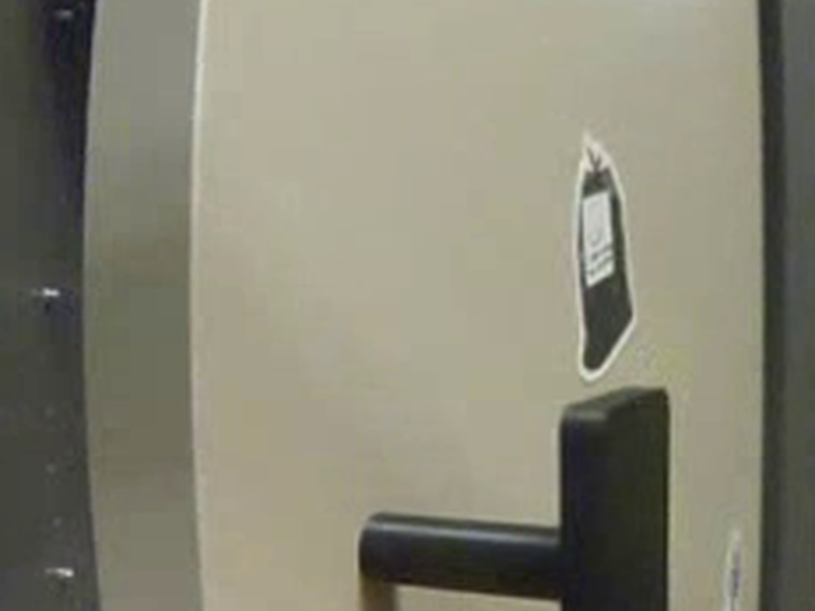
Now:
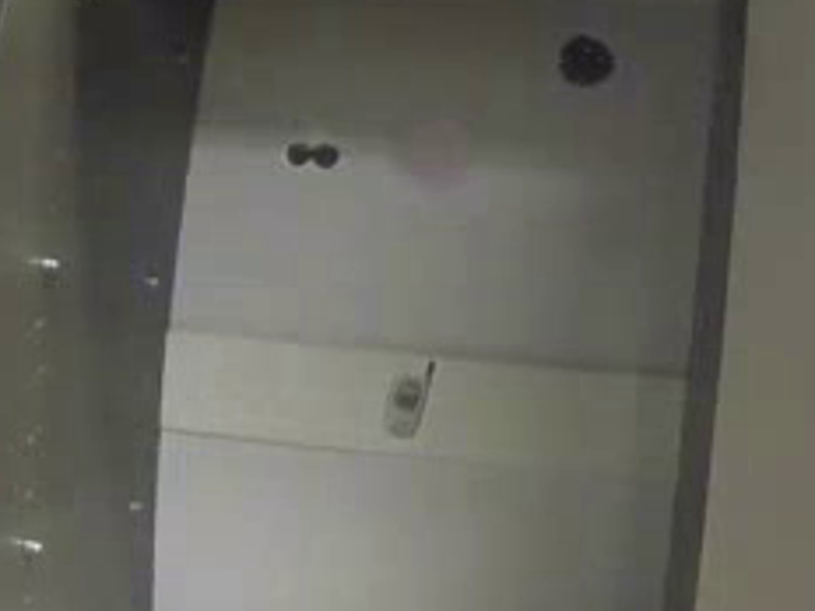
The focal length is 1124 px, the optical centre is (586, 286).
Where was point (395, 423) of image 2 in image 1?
hidden
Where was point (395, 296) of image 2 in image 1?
hidden
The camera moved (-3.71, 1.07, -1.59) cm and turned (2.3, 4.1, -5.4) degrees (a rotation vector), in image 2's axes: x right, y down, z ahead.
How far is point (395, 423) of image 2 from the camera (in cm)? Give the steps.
In image 1: hidden, so can't triangulate
Depth by eye: about 73.6 cm
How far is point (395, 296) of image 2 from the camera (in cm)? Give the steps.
In image 1: hidden, so can't triangulate
Depth by eye: about 74.3 cm
